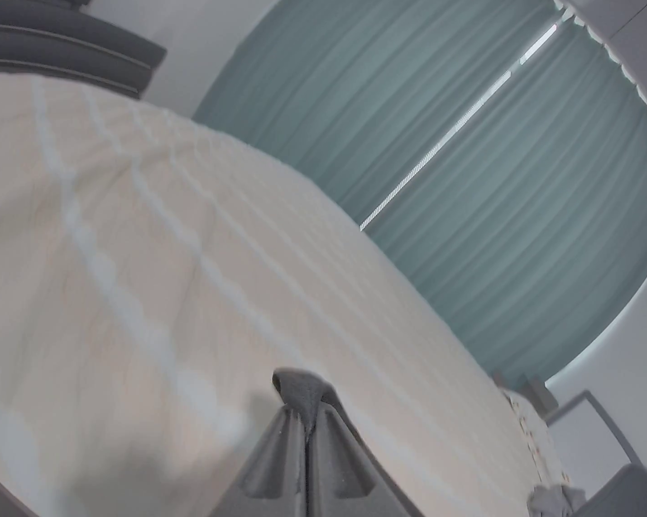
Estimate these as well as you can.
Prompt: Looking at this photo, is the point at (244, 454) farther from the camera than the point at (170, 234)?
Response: No.

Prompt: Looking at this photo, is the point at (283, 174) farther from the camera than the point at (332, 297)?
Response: Yes.

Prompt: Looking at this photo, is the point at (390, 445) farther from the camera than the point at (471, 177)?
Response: No.

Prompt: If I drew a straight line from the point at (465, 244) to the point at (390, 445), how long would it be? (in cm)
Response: 136.5

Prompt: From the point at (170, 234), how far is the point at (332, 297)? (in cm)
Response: 19.2

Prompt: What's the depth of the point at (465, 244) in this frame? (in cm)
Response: 126.0

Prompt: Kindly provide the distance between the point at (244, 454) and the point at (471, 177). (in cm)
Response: 151.9

